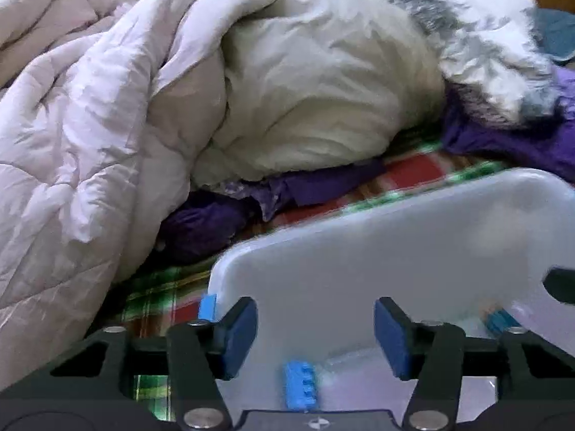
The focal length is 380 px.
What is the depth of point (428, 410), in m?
0.062
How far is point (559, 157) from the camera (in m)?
0.447
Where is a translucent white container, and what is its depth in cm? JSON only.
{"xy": [418, 245], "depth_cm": 28.3}
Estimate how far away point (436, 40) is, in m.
0.513
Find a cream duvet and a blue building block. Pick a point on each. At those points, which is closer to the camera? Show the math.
Cream duvet: at (316, 102), depth ~ 46.8 cm
Blue building block: at (301, 383), depth ~ 29.2 cm
Compare the depths: 29.2 < 46.8
Answer: blue building block
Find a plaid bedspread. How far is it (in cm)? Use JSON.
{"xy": [163, 291], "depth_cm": 46.6}
